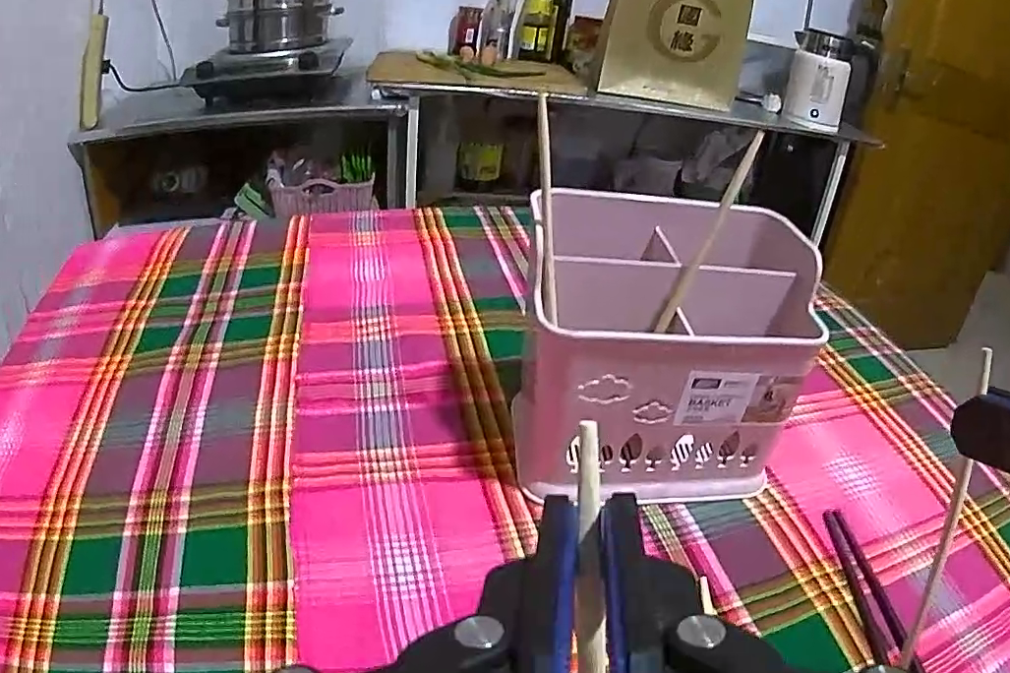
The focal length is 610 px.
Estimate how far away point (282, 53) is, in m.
0.982
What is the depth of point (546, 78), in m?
1.167
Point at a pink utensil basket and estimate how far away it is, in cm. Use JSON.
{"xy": [689, 405], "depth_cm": 29.3}
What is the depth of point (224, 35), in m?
1.194
